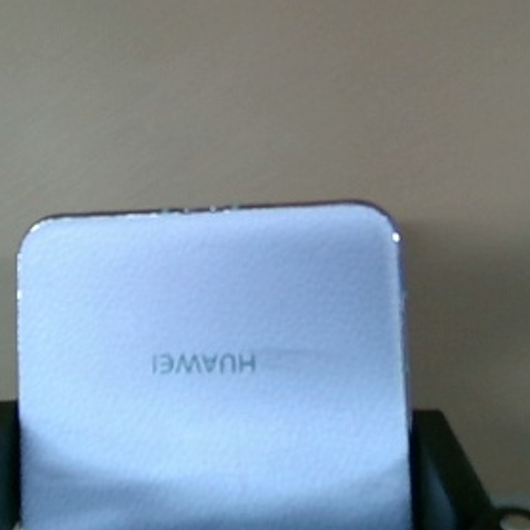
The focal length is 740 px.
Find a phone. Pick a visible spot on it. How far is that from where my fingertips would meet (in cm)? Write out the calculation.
Where the fingertips would meet: pixel (225, 433), depth ≈ 16.4 cm
Phone: pixel (216, 372), depth ≈ 13.8 cm
Ahead = object depth − fingertip depth = 13.8 − 16.4 = -2.6 cm
Right of the fingertips ≈ 0.0 cm
Down from the fingertips ≈ -2.1 cm
Total distance = √(ahead² + right² + down²) = √((-2.6)² + 0.0² + (-2.1)²) = 3.3 cm
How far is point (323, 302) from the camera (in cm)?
13.9
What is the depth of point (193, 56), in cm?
20.8
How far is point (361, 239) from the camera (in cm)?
14.0
